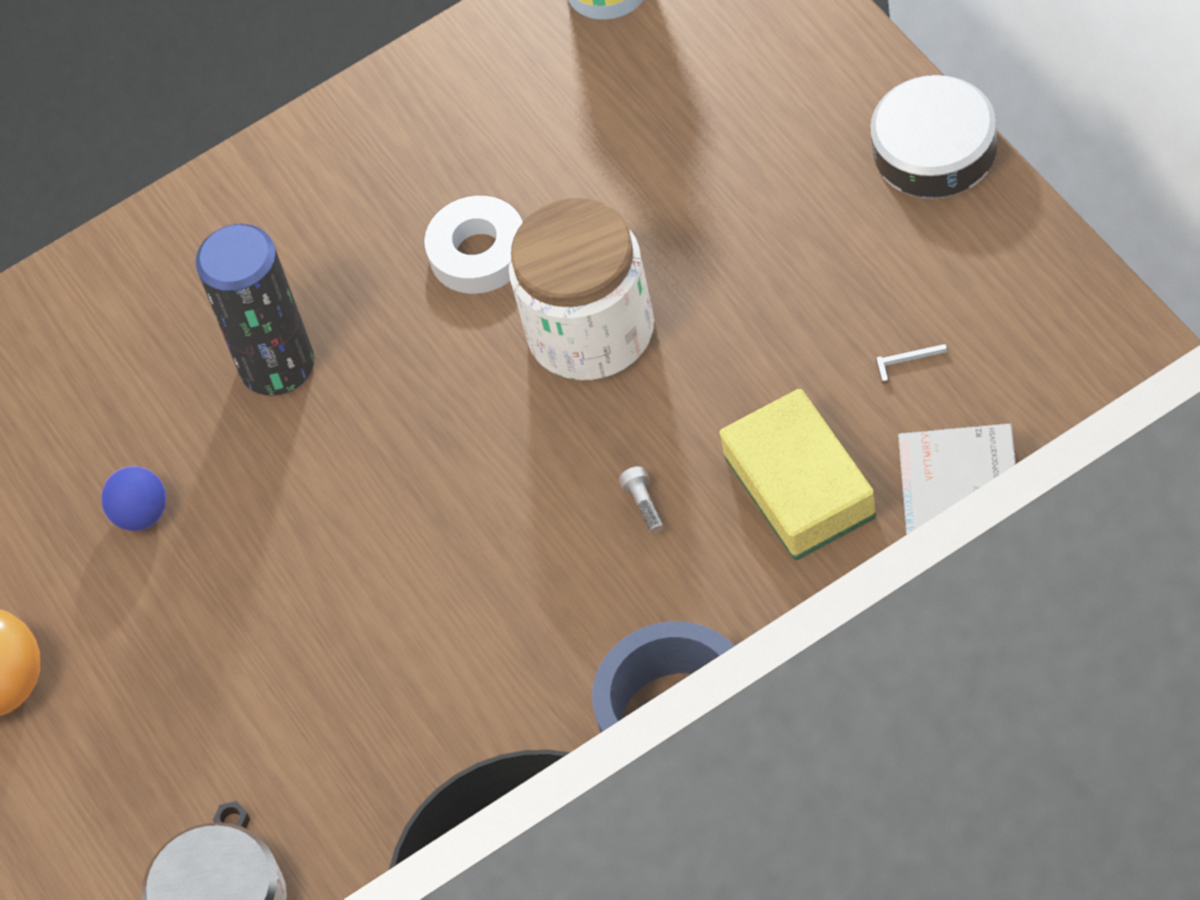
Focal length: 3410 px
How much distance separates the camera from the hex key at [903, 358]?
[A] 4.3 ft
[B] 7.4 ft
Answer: B
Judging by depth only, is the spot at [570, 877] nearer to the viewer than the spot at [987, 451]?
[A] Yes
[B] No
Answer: A
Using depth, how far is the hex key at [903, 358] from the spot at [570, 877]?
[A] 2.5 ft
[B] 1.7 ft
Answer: A
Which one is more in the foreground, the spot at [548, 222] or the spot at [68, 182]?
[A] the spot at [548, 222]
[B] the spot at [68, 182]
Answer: A
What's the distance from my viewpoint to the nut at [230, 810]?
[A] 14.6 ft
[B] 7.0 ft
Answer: B
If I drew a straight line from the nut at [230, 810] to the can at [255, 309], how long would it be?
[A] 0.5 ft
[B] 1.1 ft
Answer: B
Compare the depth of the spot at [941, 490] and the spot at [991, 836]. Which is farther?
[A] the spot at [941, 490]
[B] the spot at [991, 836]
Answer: A
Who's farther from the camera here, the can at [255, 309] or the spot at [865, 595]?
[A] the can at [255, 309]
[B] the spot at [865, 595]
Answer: A
